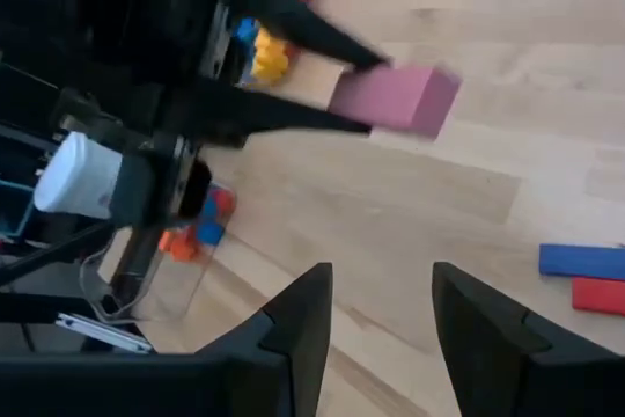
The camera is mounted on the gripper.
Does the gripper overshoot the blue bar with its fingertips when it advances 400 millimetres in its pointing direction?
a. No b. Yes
b
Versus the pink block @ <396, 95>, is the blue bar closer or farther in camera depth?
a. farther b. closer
a
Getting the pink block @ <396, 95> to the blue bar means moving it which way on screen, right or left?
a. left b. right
b
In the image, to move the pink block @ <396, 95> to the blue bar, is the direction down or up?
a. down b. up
a
